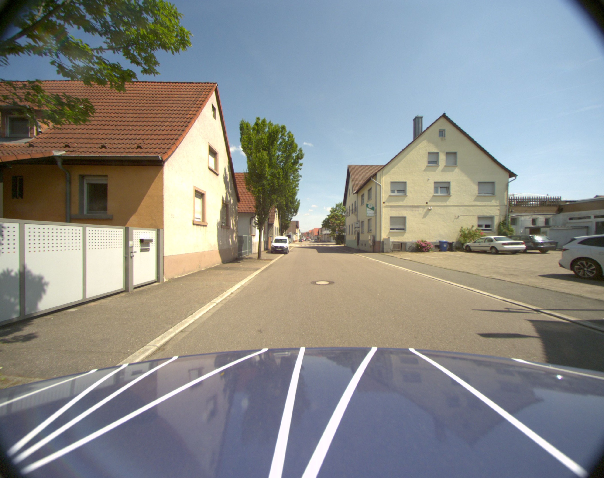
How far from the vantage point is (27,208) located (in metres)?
6.93

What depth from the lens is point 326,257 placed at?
1768 cm

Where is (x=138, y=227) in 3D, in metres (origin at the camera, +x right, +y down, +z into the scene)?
(-5.41, -0.45, 6.98)

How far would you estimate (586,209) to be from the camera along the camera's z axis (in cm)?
1898

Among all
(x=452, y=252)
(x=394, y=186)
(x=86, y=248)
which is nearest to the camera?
(x=86, y=248)

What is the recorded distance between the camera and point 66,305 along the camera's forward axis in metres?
4.28

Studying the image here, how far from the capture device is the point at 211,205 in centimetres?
1072

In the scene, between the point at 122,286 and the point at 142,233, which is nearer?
the point at 122,286

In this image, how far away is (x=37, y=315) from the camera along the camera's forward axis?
3826 millimetres

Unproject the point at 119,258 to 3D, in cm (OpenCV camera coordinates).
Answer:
(-477, 43, 550)

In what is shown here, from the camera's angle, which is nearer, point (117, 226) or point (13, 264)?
point (13, 264)

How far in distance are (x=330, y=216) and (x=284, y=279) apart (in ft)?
145

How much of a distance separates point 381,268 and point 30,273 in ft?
39.3

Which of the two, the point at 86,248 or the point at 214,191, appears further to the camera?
the point at 214,191

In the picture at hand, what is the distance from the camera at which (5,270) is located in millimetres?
3417

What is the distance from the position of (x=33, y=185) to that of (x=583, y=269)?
62.0 ft

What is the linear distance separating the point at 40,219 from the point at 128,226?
2.89 m

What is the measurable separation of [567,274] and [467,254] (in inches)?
356

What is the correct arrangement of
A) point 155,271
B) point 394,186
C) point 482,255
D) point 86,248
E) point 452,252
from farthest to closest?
point 394,186
point 452,252
point 482,255
point 155,271
point 86,248

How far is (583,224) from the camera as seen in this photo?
19.2 metres

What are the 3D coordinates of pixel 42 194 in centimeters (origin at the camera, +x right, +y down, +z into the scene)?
(-851, -153, 693)

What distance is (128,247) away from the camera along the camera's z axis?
224 inches

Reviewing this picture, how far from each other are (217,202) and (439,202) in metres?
20.8
